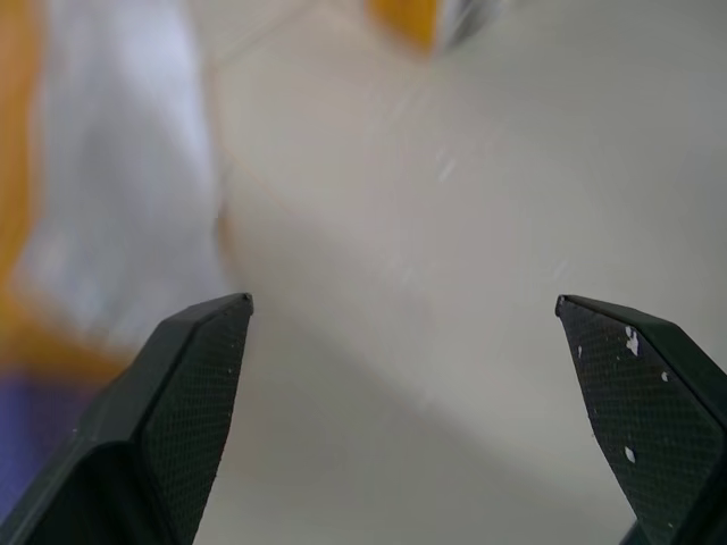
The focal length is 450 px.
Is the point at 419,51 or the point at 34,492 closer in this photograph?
the point at 34,492

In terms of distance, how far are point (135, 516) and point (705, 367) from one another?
0.275 ft

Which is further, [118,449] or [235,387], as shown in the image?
[235,387]

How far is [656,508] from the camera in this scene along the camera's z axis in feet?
0.228

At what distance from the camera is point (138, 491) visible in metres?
0.059

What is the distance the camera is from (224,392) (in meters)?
0.084

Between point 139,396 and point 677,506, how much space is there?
0.078 m

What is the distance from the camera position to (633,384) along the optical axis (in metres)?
0.075

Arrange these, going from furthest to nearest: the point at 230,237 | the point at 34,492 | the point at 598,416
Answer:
the point at 230,237
the point at 598,416
the point at 34,492

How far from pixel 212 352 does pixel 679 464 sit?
0.075 metres

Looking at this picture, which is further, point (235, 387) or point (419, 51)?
point (419, 51)

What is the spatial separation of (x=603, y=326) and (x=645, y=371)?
1.4 cm

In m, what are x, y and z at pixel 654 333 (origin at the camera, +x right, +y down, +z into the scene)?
(0.048, 0.010, 0.073)

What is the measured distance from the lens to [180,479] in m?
0.065

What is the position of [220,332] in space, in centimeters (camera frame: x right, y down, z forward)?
(-2.6, 1.1, 8.4)

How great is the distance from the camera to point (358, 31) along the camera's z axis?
317 millimetres

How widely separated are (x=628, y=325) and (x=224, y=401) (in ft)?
0.241

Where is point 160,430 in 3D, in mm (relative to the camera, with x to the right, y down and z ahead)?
(-28, 21, 61)

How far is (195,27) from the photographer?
32.0cm

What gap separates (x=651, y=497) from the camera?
0.071 m

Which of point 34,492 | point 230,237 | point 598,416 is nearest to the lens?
point 34,492

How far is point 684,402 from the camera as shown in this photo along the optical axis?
0.208 ft
